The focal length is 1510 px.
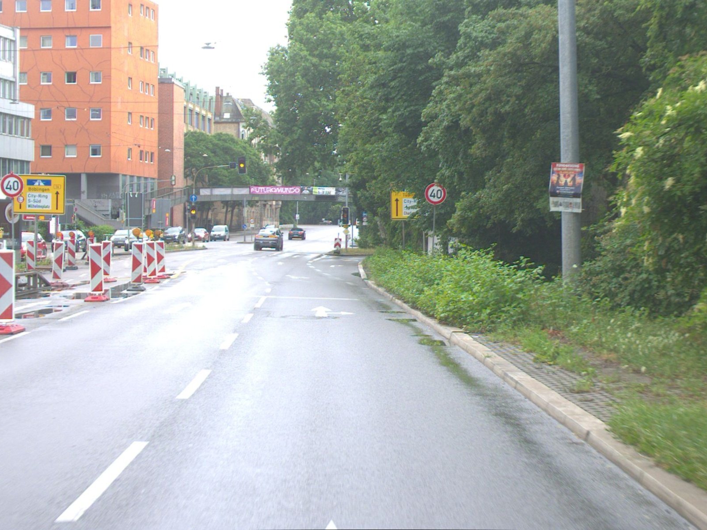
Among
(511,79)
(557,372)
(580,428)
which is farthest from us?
(511,79)

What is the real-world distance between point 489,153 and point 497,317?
10591 millimetres

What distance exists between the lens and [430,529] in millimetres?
7808

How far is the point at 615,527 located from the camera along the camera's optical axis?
8.02 m

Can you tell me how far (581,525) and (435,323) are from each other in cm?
1869

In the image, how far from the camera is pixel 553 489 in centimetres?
921

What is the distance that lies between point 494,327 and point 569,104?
10869mm

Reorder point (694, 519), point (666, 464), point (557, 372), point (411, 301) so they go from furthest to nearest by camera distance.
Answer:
point (411, 301) → point (557, 372) → point (666, 464) → point (694, 519)

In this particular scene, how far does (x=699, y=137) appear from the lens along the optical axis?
1768 centimetres

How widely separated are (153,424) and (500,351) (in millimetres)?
7948

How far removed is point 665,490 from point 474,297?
14.6 metres

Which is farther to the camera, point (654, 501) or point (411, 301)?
point (411, 301)

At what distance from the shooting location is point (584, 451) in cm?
1101

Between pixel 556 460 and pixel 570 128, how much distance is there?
68.4ft

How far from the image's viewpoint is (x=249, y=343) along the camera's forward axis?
20.8 meters

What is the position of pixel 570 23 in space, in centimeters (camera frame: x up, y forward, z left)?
(467, 2939, -422)

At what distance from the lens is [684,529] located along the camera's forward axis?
26.1 feet

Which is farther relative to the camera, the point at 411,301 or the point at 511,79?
the point at 411,301

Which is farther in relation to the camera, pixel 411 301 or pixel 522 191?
pixel 411 301

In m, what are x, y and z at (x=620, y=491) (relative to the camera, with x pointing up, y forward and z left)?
(-1.37, 9.21, -1.63)

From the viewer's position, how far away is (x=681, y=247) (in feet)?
67.4

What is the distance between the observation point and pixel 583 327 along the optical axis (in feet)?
67.8

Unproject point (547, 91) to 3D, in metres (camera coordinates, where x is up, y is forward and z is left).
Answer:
(4.12, 36.08, -4.63)
